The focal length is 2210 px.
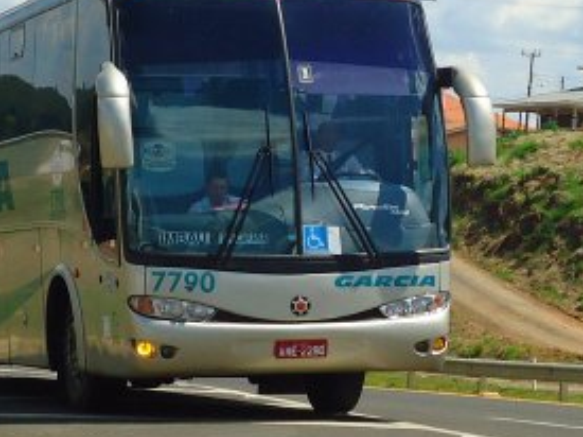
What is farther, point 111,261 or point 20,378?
point 20,378

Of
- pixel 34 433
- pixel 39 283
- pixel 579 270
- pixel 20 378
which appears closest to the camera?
pixel 34 433

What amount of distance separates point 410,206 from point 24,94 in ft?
15.5

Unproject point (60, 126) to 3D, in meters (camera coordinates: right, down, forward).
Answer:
(-2.03, -0.81, 19.32)

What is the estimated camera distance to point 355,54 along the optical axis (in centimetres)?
1794

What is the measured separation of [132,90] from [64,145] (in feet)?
6.06

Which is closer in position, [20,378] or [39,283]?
[39,283]

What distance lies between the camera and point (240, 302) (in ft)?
56.9

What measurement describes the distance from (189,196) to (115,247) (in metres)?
0.76

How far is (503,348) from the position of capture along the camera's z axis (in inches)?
2079

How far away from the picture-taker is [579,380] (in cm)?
3018

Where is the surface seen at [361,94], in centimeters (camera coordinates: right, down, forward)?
(56, -100, 1780)

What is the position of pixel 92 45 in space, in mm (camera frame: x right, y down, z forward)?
(-1660, -1441, 18330)

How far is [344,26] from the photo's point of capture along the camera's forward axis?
1805 centimetres

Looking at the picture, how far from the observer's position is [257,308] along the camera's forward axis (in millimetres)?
17366

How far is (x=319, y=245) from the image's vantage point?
17410 millimetres

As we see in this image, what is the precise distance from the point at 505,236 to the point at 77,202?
184 feet

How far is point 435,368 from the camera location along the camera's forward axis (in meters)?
18.3

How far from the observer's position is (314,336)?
57.2 ft

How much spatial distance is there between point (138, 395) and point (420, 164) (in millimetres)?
5971

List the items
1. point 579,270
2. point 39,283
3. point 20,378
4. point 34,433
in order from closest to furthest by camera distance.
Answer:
point 34,433
point 39,283
point 20,378
point 579,270

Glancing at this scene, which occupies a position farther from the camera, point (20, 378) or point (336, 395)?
point (20, 378)

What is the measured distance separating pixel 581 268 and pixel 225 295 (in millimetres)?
51702
